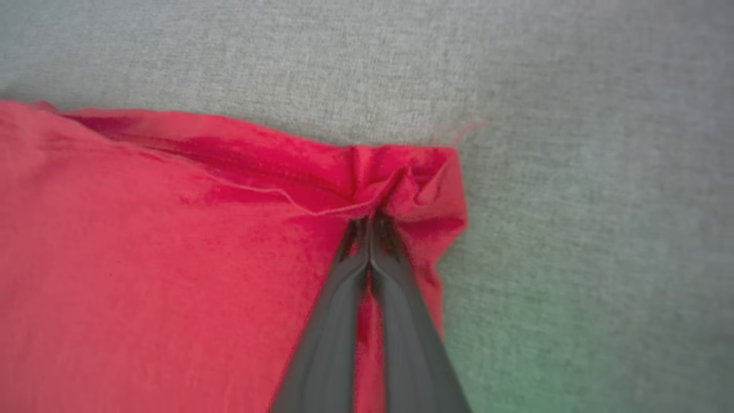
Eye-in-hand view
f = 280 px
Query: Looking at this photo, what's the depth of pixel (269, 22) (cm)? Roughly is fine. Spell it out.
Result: Twelve centimetres.
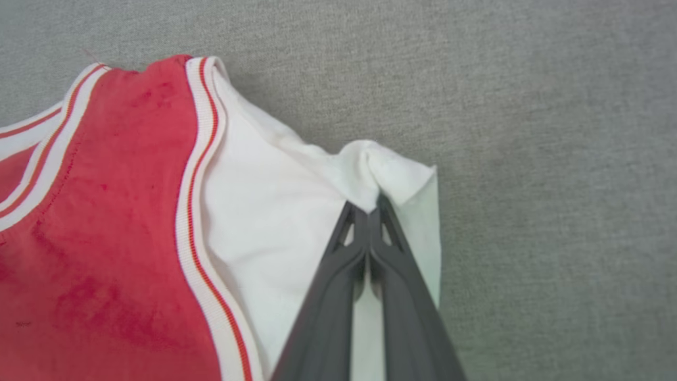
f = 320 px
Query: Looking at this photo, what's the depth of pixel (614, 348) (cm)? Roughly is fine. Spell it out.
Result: Eleven centimetres.
